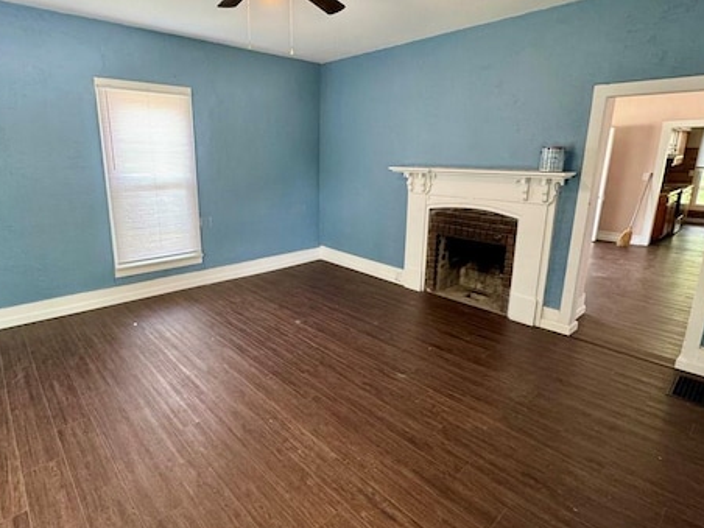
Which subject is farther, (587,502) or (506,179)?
(506,179)

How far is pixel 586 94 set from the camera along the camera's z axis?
10.4 ft

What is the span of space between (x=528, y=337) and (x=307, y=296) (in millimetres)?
2161

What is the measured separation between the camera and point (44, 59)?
305 cm

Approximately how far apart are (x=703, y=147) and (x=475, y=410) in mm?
10253

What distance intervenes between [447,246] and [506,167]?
1091 millimetres

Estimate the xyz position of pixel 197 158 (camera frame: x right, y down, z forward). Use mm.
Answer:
(-1759, -1197, 4176)

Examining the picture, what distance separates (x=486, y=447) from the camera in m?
2.18

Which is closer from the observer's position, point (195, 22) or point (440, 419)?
point (440, 419)

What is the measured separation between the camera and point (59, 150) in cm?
326

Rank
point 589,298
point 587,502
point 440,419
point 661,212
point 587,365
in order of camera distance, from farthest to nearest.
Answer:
1. point 661,212
2. point 589,298
3. point 587,365
4. point 440,419
5. point 587,502

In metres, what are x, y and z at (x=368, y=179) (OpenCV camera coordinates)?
(0.18, -1.08, 4.91)

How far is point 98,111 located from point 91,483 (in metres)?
3.15

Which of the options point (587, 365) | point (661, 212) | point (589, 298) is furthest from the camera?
point (661, 212)

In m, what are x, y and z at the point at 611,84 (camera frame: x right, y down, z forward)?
(1.96, -1.37, 3.04)

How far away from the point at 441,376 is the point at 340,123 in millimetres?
3568

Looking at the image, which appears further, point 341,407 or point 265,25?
point 265,25

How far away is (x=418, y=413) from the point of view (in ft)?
7.95

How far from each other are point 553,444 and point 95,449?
2.46 meters

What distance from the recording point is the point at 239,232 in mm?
4768

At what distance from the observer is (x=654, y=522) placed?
5.94 feet

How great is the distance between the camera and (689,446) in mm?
2277

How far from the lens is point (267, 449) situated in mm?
2076
